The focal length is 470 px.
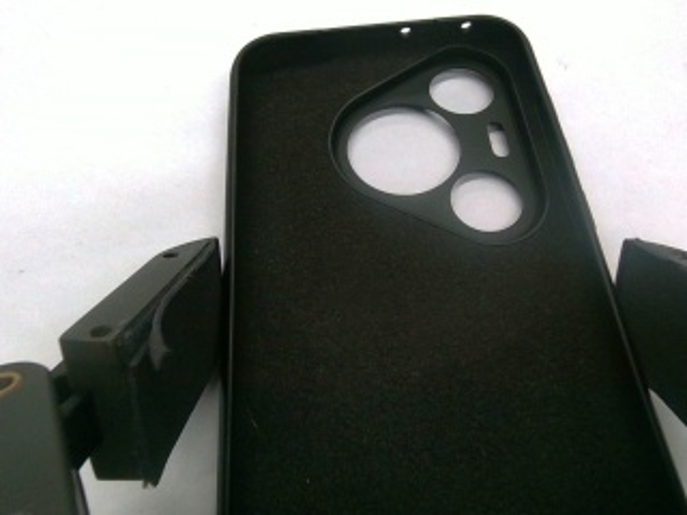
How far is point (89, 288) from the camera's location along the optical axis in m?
0.110

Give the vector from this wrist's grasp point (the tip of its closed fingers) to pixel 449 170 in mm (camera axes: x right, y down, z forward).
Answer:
(11, -24, 7)

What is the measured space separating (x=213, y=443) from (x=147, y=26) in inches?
5.13

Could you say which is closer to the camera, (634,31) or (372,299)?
(372,299)

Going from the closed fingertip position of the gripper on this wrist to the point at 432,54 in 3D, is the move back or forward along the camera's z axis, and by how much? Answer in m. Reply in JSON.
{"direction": "forward", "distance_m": 0.020}

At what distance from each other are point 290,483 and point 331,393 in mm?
16

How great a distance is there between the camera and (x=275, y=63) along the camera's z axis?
0.397 feet

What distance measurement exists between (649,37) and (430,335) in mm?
122

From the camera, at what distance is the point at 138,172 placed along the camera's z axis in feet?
0.406

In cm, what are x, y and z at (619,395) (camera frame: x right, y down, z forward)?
(4.9, 2.5, 8.0)

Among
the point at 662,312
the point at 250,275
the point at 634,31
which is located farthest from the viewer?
the point at 634,31

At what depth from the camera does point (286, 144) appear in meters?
0.109

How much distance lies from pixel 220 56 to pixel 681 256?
0.426ft

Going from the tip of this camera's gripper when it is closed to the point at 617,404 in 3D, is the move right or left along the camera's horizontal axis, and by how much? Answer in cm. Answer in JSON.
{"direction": "right", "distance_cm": 3.2}

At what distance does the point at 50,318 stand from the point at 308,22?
110mm

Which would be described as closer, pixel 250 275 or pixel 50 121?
pixel 250 275

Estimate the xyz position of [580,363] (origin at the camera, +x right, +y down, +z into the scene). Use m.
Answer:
(0.044, 0.020, 0.083)

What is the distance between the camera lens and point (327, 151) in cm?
10.8

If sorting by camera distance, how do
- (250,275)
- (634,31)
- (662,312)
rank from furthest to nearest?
(634,31), (250,275), (662,312)

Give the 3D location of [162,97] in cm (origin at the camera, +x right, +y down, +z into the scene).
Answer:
(-5.1, -4.6, 13.5)

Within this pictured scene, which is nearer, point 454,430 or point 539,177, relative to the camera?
point 454,430

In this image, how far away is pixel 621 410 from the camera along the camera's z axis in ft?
0.260

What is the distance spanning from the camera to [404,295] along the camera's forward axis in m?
0.092

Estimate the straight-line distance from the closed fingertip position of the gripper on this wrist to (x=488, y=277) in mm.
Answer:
23

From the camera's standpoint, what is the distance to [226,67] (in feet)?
0.458

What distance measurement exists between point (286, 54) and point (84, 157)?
0.060 m

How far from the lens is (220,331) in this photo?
9.0cm
